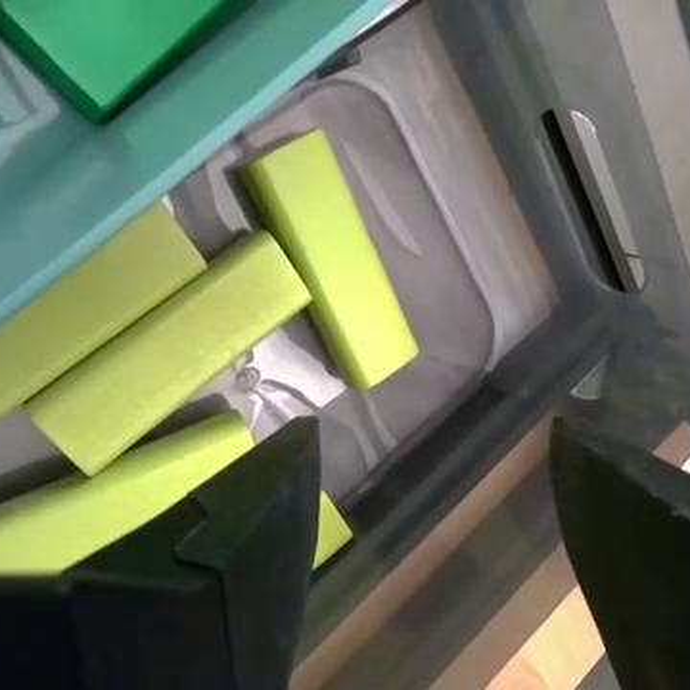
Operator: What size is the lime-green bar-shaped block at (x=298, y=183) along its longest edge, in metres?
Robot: I'd guess 0.076 metres.
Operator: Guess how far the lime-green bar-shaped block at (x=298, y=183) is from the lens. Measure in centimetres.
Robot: It's about 17.7 centimetres away.
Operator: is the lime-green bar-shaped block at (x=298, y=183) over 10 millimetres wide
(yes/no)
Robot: Yes.
